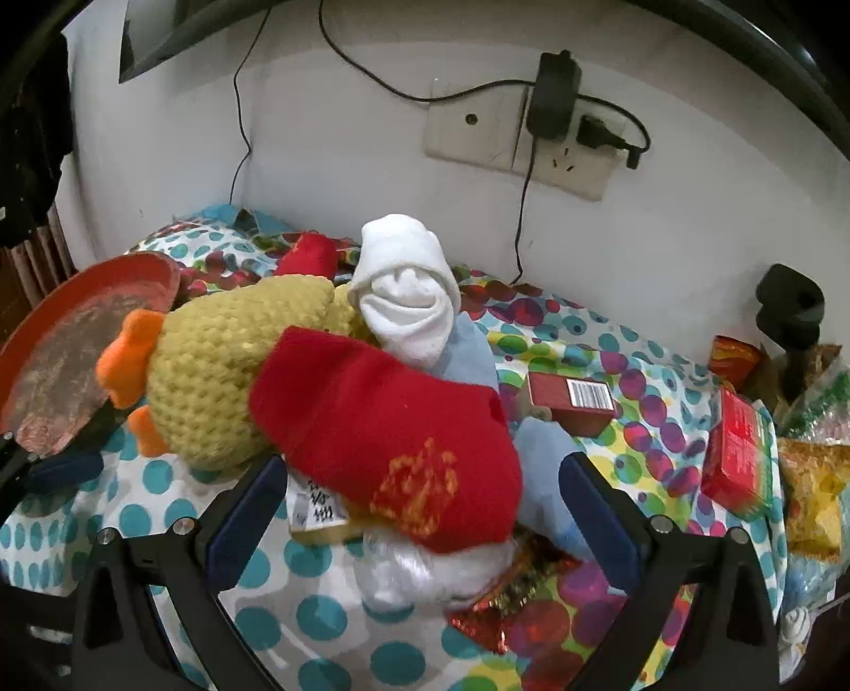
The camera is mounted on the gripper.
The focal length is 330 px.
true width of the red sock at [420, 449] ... 0.051 metres.
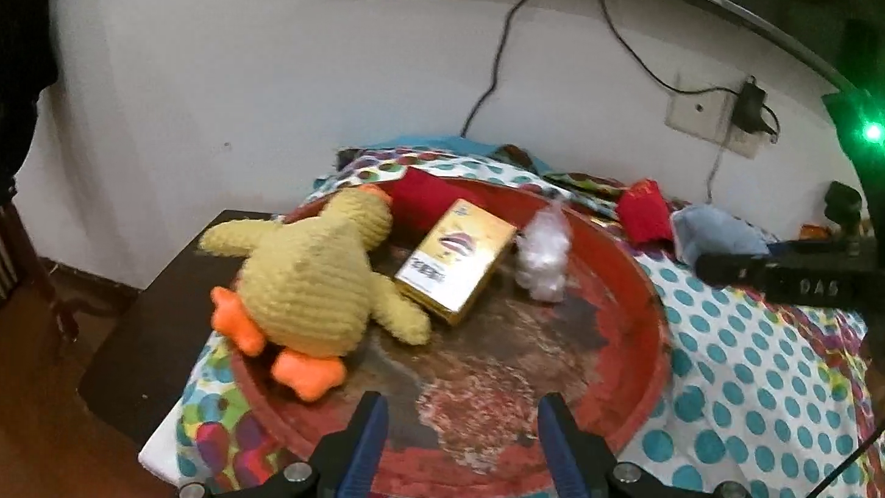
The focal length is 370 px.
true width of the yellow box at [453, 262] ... 0.056 metres.
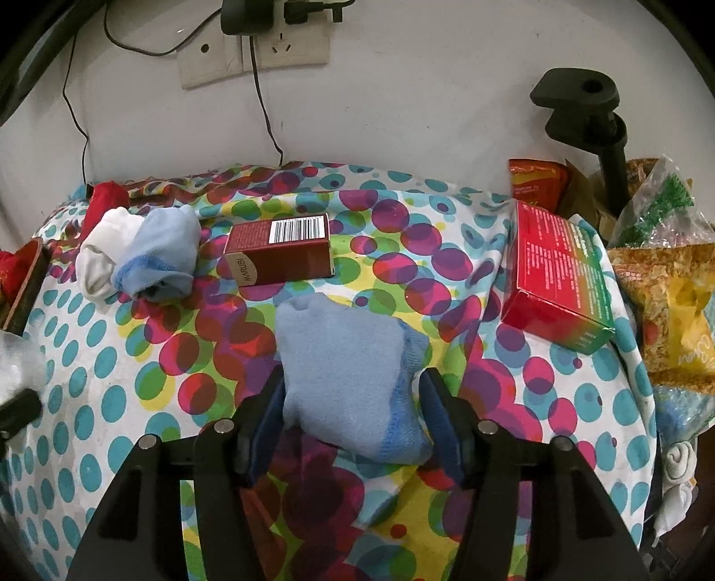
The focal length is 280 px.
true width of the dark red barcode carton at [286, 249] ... 0.038 metres.
